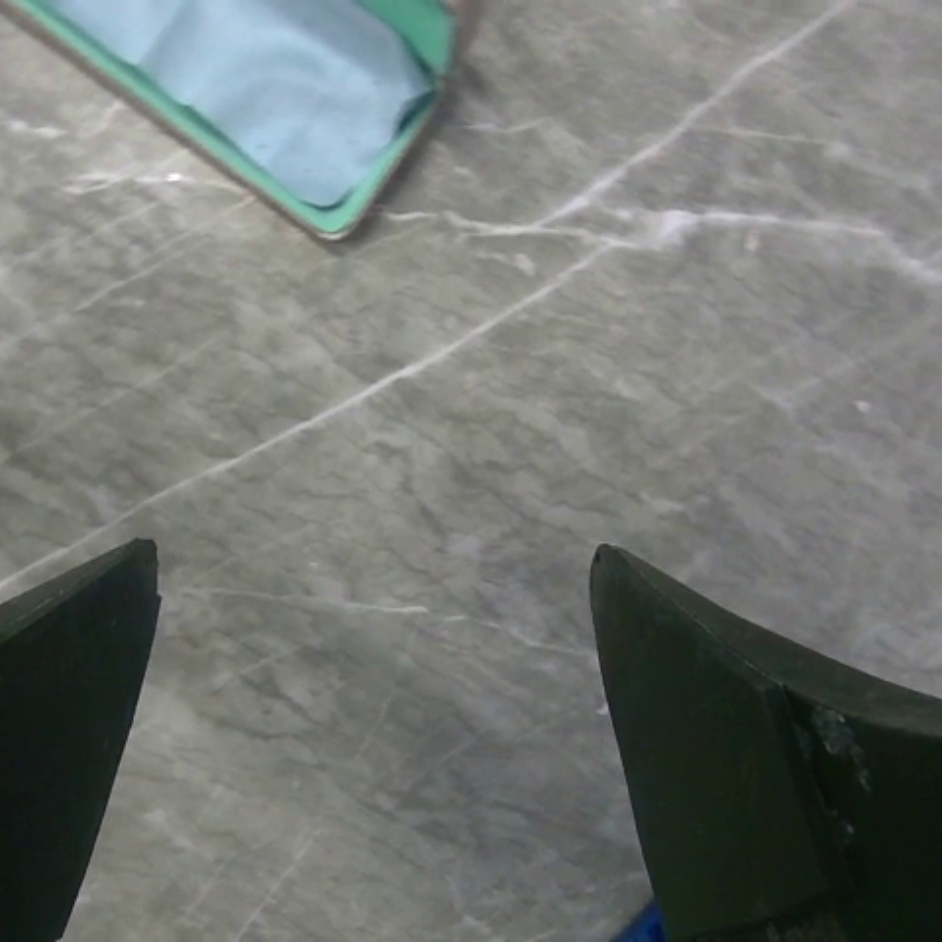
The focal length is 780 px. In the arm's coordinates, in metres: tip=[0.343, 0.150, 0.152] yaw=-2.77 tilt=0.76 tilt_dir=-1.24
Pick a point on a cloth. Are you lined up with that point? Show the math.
Cloth: pixel (277, 69)
Where the gripper would land if lowered vertically: (374, 472)
Offset right in the image ≈ -0.032 m
Offset up in the image ≈ 0.138 m
Image right, in the arm's axes = (cos(yaw), sin(yaw)) = (cos(-2.77), sin(-2.77)) = (-0.932, -0.363)
Image up, in the arm's axes = (-sin(yaw), cos(yaw)) = (0.363, -0.932)
Move = offset right × image right + offset up × image up = -0.032 × (-0.932, -0.363) + 0.138 × (0.363, -0.932) = (0.080, -0.117) m
New position = tip + move = (0.343, 0.150) + (0.080, -0.117) = (0.423, 0.033) m
Length of the move = √(0.080² + (-0.117)²) = 0.142 m
Lined up (within 0.02 m)? 0.142 ≥ 0.02, so no
